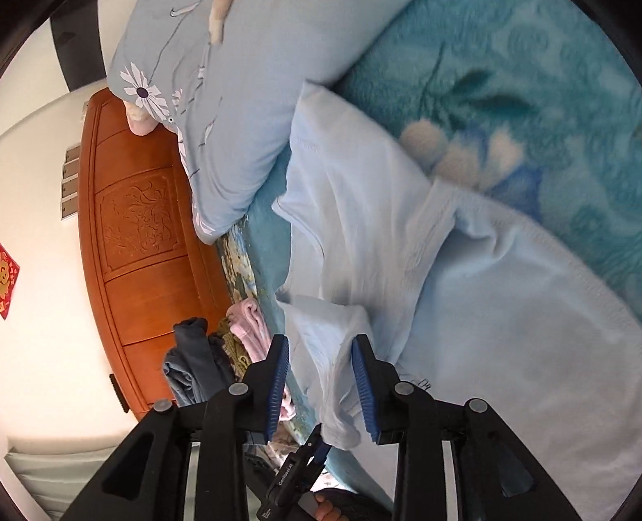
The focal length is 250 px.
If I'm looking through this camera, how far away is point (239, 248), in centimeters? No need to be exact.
It's 61 centimeters away.

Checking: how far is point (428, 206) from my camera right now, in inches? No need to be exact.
Somewhere near 4 inches.

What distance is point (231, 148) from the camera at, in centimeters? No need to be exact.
That's 25 centimeters.

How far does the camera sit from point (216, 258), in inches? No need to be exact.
The depth is 36 inches.

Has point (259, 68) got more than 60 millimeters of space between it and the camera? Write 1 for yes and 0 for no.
1

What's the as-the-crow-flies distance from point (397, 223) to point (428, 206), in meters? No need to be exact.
The distance is about 0.02 meters.

